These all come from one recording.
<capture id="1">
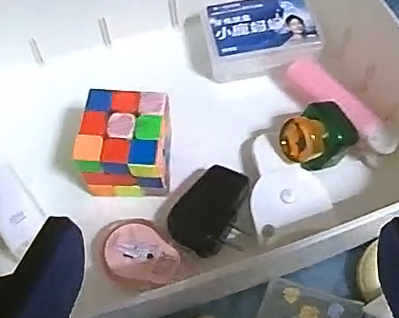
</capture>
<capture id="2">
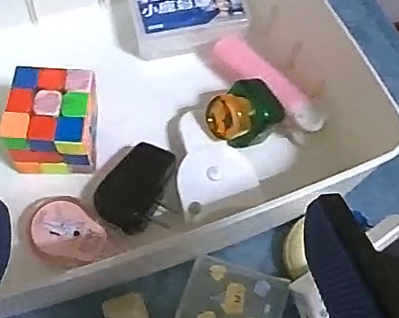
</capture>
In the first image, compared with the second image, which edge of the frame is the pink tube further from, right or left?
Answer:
Left
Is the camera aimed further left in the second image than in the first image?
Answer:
No
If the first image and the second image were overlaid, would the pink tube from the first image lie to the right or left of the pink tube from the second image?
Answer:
Right
